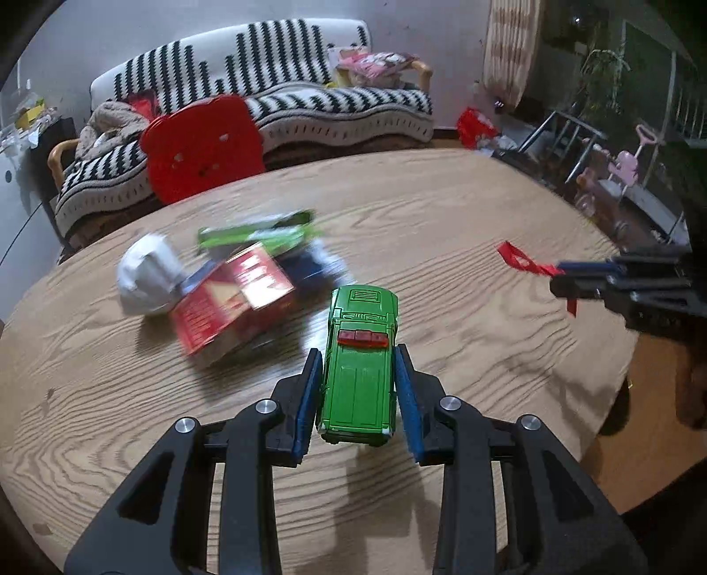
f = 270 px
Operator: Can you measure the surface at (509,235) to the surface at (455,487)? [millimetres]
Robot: 349 mm
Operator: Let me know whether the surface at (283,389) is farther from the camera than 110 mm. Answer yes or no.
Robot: No
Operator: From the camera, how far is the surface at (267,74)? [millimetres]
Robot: 1005 mm
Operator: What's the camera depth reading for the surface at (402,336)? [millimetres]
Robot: 214 mm
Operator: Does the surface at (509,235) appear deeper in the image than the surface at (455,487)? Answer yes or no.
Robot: Yes
